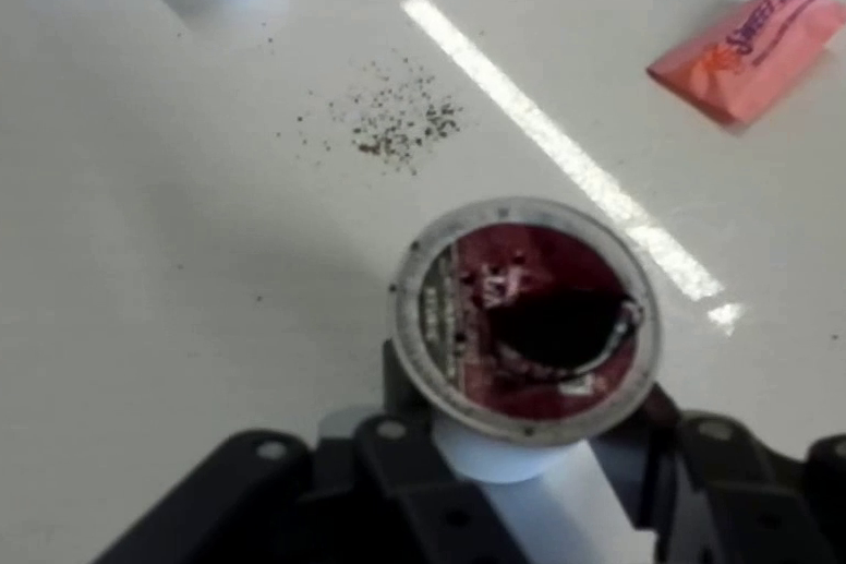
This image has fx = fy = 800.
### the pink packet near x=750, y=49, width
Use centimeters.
2.9cm.

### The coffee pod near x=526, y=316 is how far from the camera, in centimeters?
14.8cm.

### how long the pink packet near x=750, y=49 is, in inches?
2.0in.

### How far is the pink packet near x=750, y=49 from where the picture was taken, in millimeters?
223mm.

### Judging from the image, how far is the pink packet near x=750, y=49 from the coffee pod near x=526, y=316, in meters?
0.132m.

